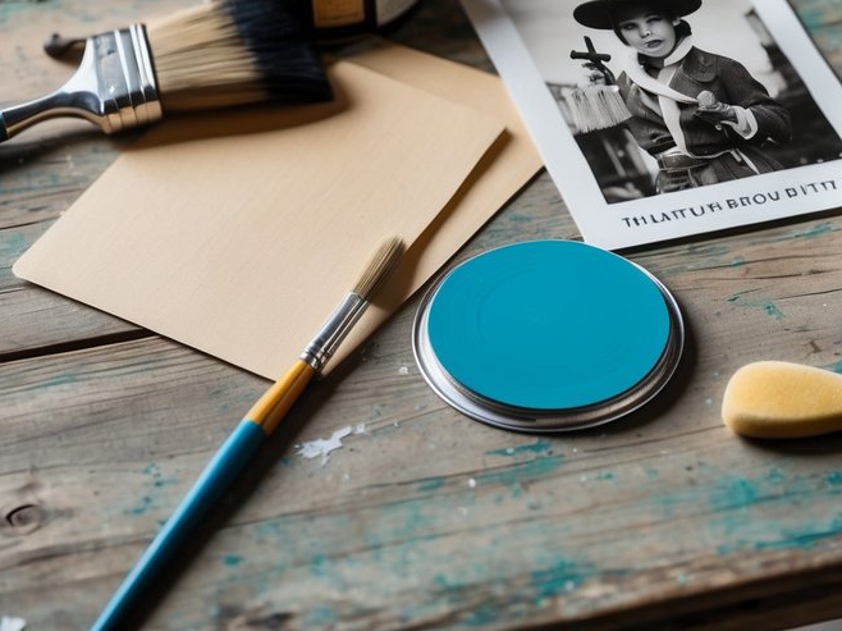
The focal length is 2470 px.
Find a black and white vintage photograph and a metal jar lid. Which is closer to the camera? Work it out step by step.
Black and white vintage photograph: at (660, 74), depth ~ 87.2 cm
Metal jar lid: at (548, 337), depth ~ 77.1 cm
Comparison: 77.1 < 87.2
Answer: metal jar lid
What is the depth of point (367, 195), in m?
0.83
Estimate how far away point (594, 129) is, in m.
0.85
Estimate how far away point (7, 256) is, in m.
0.81
